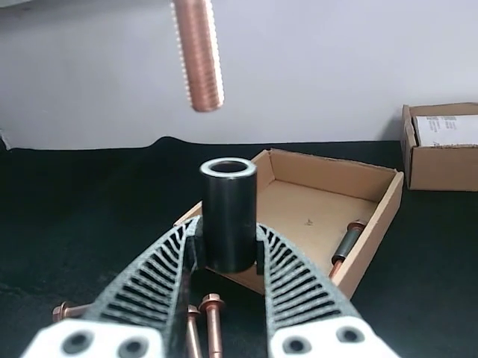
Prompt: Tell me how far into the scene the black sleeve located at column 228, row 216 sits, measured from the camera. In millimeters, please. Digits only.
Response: 117

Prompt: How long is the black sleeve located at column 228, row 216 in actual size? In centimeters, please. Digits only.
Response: 4.2

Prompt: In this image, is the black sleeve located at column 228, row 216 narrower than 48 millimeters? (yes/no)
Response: yes

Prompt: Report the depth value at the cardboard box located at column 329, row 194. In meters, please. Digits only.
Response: 0.370

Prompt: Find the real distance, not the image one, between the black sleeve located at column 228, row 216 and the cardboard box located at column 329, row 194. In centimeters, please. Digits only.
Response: 27.5

